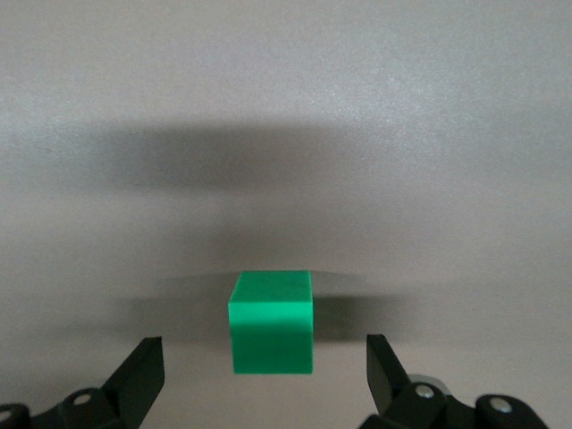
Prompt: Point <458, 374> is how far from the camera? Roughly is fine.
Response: around 185 mm

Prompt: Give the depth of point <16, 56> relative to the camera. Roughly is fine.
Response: around 154 mm

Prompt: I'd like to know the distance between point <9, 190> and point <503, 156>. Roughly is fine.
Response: around 237 mm

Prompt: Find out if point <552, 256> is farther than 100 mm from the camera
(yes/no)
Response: yes

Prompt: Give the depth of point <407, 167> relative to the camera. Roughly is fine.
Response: around 160 mm

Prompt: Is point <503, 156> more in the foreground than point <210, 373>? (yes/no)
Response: yes

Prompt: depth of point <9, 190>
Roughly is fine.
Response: around 169 mm

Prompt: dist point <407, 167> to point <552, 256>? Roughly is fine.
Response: around 86 mm

